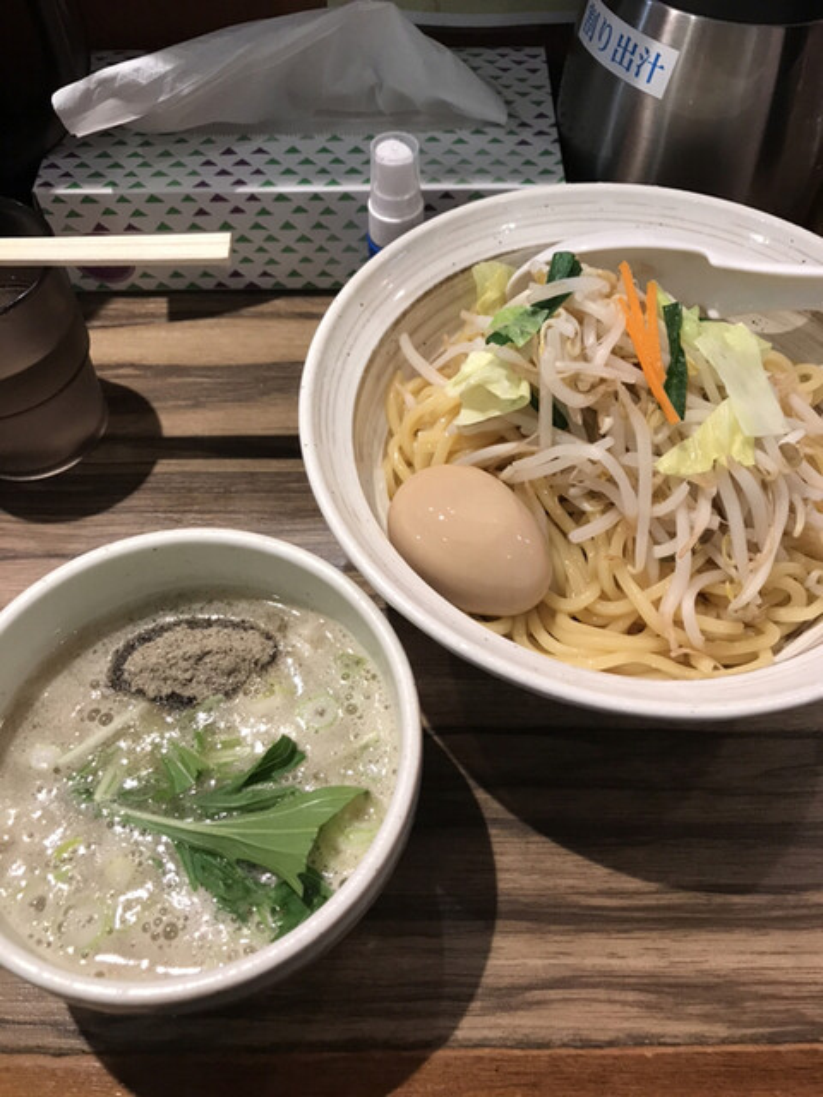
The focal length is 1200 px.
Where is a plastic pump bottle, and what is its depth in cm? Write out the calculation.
Pixel: (393, 189)
Edge pixels: (383, 247), (400, 132)
Apparent size = √((400 - 383)² + (247 - 132)²) = 116 px
Actual size ≈ 4.7 cm
Depth = focal length × actual size / apparent size = 1200 × 4.7 / 116 = 48.6 cm
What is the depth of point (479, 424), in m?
0.436
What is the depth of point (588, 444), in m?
0.426
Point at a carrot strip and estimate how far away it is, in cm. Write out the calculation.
Pixel: (647, 338)
Edge pixels: (624, 261), (669, 422)
Apparent size = √((669 - 624)² + (422 - 261)²) = 167 px
Actual size ≈ 5.9 cm
Depth = focal length × actual size / apparent size = 1200 × 5.9 / 167 = 42.4 cm
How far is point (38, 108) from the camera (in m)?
0.539
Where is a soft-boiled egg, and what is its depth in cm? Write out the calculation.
Pixel: (470, 540)
Edge pixels: (403, 484), (540, 599)
Apparent size = √((540 - 403)² + (599 - 484)²) = 179 px
Actual size ≈ 6.0 cm
Depth = focal length × actual size / apparent size = 1200 × 6.0 / 179 = 40.2 cm
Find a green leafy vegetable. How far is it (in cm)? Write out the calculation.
Pixel: (227, 821)
Edge pixels: (90, 760), (326, 890)
Apparent size = √((326 - 90)² + (890 - 760)²) = 269 px
Actual size ≈ 7.8 cm
Depth = focal length × actual size / apparent size = 1200 × 7.8 / 269 = 34.8 cm
